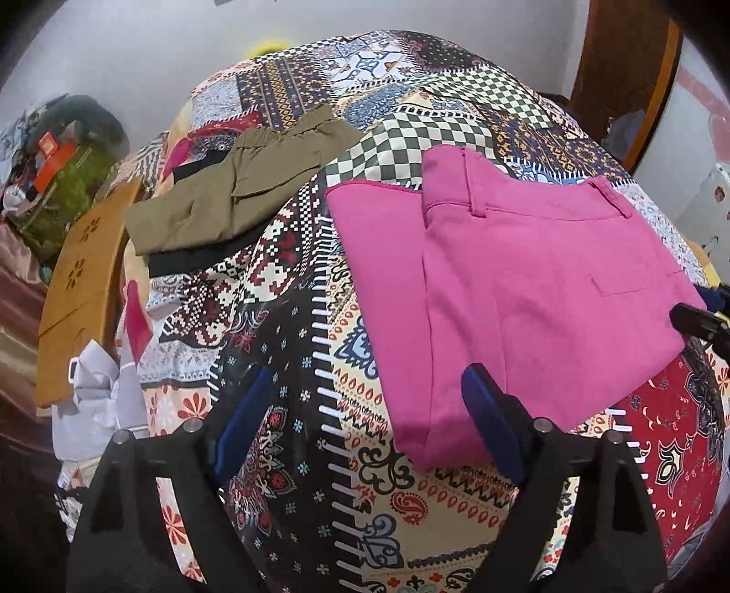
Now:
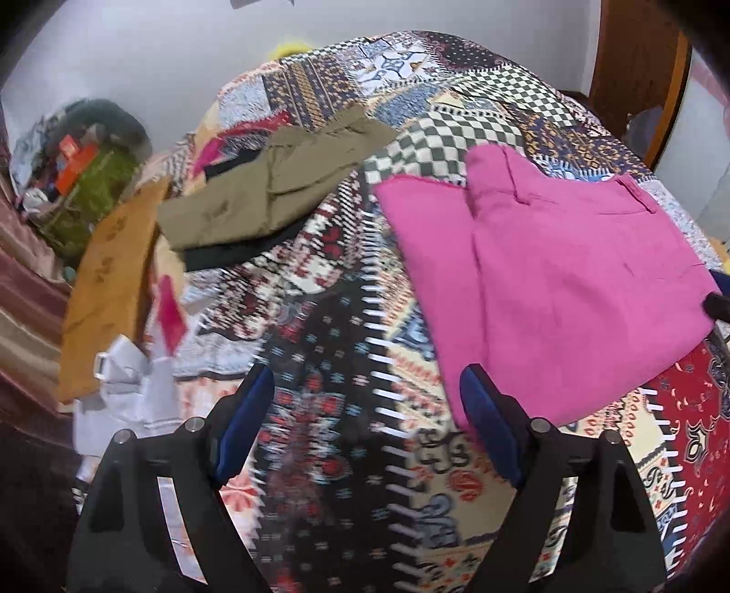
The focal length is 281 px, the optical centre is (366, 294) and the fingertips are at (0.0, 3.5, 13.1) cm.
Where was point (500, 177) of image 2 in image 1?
[455, 181]
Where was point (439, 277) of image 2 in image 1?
[387, 288]
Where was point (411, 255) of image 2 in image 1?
[360, 264]
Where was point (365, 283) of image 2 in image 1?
[315, 294]
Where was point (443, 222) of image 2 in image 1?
[396, 229]
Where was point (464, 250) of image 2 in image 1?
[415, 259]
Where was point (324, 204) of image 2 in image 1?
[283, 209]
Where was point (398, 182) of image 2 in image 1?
[352, 186]
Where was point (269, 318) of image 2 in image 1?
[228, 325]
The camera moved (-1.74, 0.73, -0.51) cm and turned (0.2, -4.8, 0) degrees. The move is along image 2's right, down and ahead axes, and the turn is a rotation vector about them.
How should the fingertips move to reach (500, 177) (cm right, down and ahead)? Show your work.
Same point in image 1: (455, 181)
Lens distortion: too large to triangulate
Depth ≈ 14.2 cm
Right of the camera ≈ 7.9 cm
Down from the camera ≈ -6.9 cm
From the fingertips = (right, down, depth) − fingertips = (7.9, -6.9, 14.2) − (0.0, 3.5, 13.1) = (7.9, -10.4, 1.1) cm
Would closing now pinch that exact spot? no
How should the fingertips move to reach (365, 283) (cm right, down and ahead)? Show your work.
Same point in image 1: (315, 294)
Lens distortion: small
With the camera's turn undone = (315, 294) rotated by (-0.2, 4.8, 0) degrees = (339, 295)
Shift in x = 339 − 365 = -26 px
Pixels from centre = 339 − 366 = -27 px
Depth = (focal length × move right − pixels from centre × move ahead) / shift = (281 × (-1.74) − (-27) × (-0.51)) / (-26) = (-488.94 − 13.77) / (-26) = -502.71 / (-26) = 19.3 cm
Right of the camera = (x − centre x) × depth / focal length = (365 − 366) × 19.3 / 281 = -0.1 cm
Down from the camera = (y − centre y) × depth / focal length = (283 − 294) × 19.3 / 281 = -0.8 cm
From the fingertips = (right, down, depth) − fingertips = (-0.1, -0.8, 19.3) − (0.0, 3.5, 13.1) = (-0.1, -4.3, 6.2) cm
Would closing now pinch that exact spot? no
